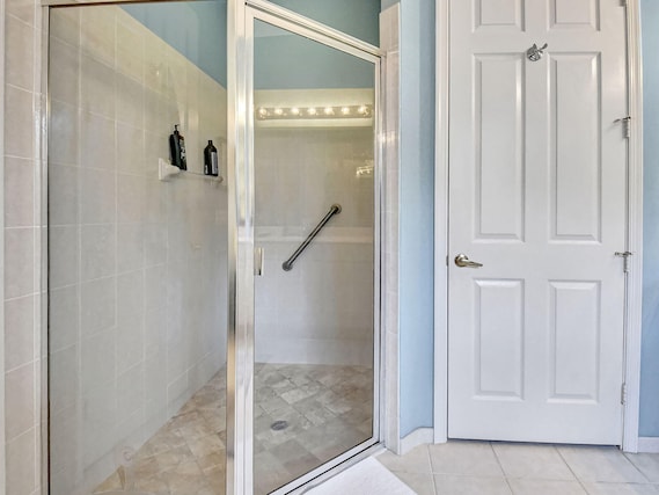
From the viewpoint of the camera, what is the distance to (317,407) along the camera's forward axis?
67.4 inches

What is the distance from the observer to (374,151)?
65.4 inches

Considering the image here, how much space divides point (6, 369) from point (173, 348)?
28.3 inches

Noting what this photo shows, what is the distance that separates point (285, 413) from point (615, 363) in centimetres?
159

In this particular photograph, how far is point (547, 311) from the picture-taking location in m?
1.59

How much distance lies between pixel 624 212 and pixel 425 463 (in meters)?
1.49

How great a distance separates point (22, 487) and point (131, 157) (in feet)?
4.17

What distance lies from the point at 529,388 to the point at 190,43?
238 cm

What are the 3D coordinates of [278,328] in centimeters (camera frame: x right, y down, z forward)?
(-25, 41, 170)

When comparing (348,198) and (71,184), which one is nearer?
(71,184)

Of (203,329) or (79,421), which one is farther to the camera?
(203,329)

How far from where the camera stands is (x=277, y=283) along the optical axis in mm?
1690

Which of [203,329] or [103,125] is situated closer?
[103,125]

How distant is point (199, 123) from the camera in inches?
65.7

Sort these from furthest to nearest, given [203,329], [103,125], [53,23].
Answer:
[203,329]
[103,125]
[53,23]

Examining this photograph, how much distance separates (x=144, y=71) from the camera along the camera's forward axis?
5.19 feet

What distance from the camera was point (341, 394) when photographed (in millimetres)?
1776

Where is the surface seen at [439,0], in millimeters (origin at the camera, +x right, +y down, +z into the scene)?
(528, -1181, 1592)

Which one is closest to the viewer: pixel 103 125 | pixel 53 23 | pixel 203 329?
pixel 53 23

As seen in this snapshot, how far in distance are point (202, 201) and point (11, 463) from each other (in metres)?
1.16

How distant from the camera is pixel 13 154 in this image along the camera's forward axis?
1132 mm

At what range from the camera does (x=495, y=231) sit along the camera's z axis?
5.28 ft

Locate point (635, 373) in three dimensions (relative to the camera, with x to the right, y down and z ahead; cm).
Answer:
(146, 60, 154)
